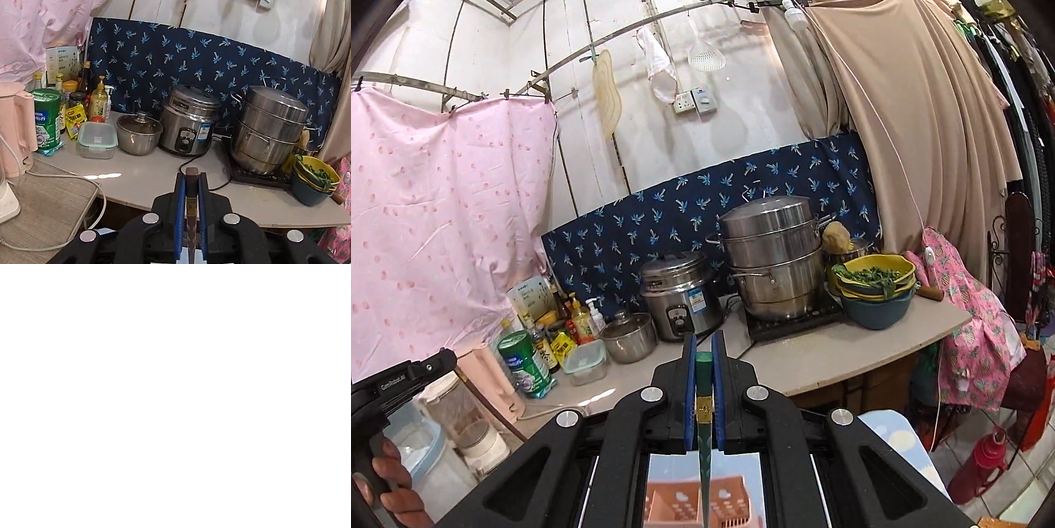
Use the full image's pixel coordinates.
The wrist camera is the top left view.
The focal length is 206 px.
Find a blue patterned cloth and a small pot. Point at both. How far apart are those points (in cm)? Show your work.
Blue patterned cloth: at (208, 65), depth ≈ 98.6 cm
Small pot: at (139, 134), depth ≈ 74.2 cm
Difference in the image plane ≈ 42.6 cm
Depth difference = 98.6 - 74.2 = 24.4 cm
Total distance = √(difference in the image plane² + depth difference²) = √(42.6² + 24.4²) = 49.1 cm
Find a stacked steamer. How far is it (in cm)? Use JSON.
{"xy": [268, 129], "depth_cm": 71.9}
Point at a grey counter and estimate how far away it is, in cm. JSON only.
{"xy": [141, 179], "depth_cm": 65.6}
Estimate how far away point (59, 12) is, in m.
0.61
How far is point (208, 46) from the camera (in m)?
0.95
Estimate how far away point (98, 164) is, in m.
0.66
